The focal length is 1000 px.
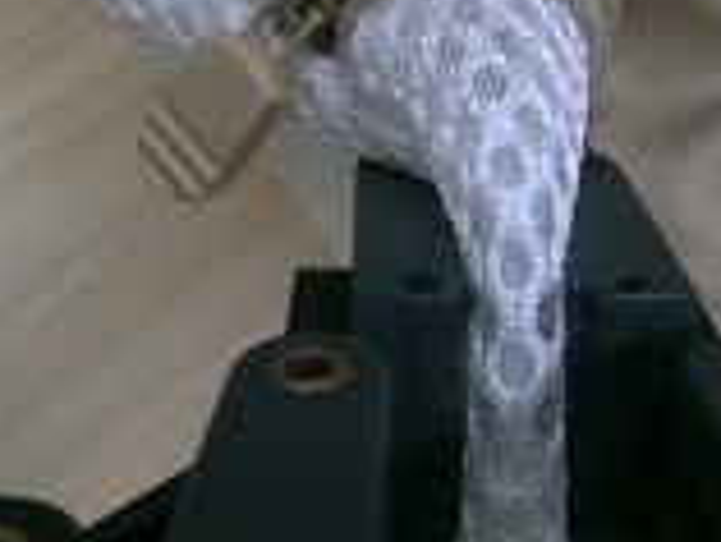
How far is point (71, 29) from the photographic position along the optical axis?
0.201 metres

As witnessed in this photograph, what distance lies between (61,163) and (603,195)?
127 millimetres

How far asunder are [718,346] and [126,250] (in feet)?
0.454

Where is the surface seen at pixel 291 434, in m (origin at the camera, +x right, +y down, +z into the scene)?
(-0.005, 0.011, 0.070)

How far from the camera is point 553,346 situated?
3.61 inches

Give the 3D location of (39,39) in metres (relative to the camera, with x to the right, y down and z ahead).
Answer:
(-0.064, -0.046, 0.200)

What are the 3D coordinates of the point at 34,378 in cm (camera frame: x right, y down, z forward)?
(-6.0, 2.0, 18.9)

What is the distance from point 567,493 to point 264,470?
0.034 m

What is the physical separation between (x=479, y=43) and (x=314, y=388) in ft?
0.136

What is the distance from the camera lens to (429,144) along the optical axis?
100 mm

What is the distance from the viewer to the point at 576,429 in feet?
0.282

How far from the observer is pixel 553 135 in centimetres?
9.7

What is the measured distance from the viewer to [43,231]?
194 mm

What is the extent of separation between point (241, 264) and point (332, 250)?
0.060ft

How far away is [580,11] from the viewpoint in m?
0.106

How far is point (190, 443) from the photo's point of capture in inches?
7.52

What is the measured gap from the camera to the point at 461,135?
9.7cm
